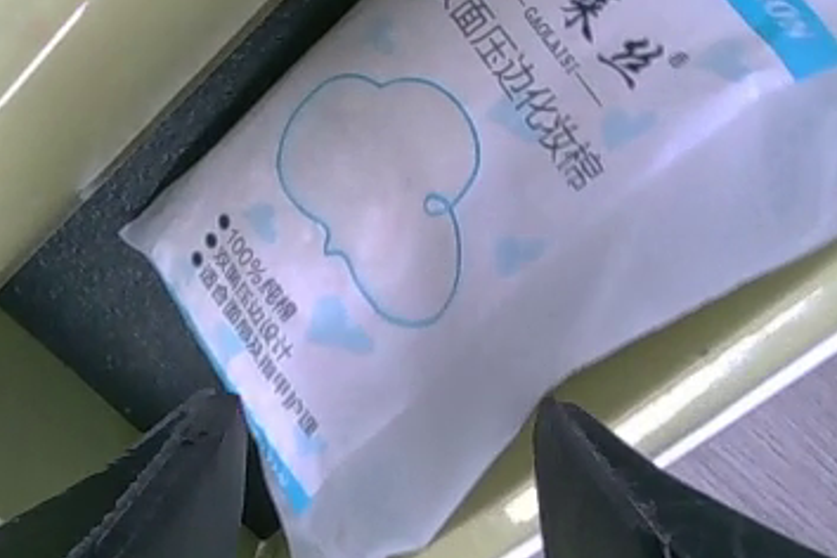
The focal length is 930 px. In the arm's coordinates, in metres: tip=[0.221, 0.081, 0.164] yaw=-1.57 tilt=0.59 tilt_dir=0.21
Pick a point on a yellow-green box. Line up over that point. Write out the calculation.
Yellow-green box: at (5, 17)
Spot straight below the gripper: (458, 223)
Error right in the image ≈ -0.038 m
Error up in the image ≈ 0.062 m
Image right, in the arm's axes = (cos(yaw), sin(yaw)) = (cos(-1.57), sin(-1.57)) = (0.001, -1.000)
Image up, in the arm's axes = (-sin(yaw), cos(yaw)) = (1.000, 0.001)
Move = error right × image right + error up × image up = -0.038 × (0.001, -1.000) + 0.062 × (1.000, 0.001) = (0.062, 0.038) m
Goal = tip + move = (0.221, 0.081) + (0.062, 0.038) = (0.283, 0.119) m
Length of the move = √(0.062² + 0.038²) = 0.073 m
Lined up to begin with (within 0.02 m)? 0.073 ≥ 0.02, so no
